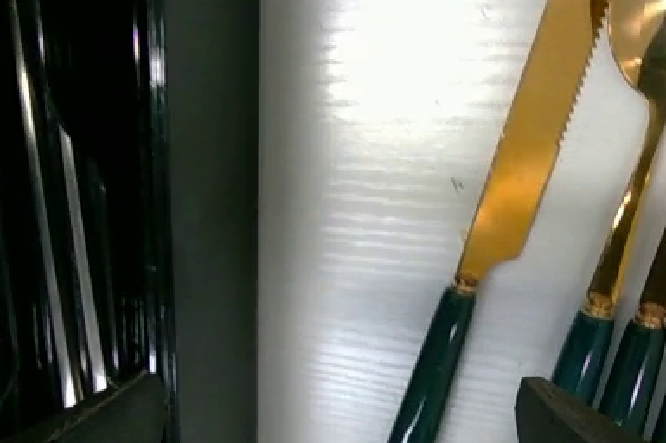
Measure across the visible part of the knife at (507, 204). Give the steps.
Actual size ~ 1.5 cm
Edge pixels: (481, 195), (533, 214)
Size in the image = sqrt((533 - 481)**2 + (214 - 195)**2) = 55 px
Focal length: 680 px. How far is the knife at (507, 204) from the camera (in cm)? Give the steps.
Distance = focal length * actual size / size in the image = 680 * 1.5 / 55 = 18.5 cm
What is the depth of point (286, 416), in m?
0.232
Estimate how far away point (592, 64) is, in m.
0.171
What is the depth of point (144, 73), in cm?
15.5
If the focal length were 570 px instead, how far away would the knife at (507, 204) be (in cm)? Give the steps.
Distance = focal length * actual size / size in the image = 570 * 1.5 / 55 = 15.5 cm
